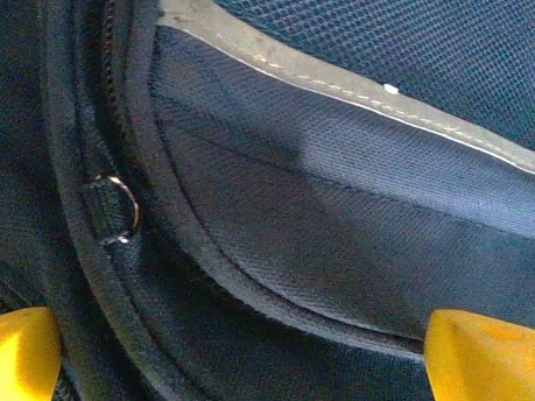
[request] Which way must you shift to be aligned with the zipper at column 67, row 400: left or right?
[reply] left
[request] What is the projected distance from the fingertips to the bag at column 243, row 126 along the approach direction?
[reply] 2.6cm
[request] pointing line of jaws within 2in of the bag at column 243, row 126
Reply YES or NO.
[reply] YES
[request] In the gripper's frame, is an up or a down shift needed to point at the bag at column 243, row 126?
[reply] up
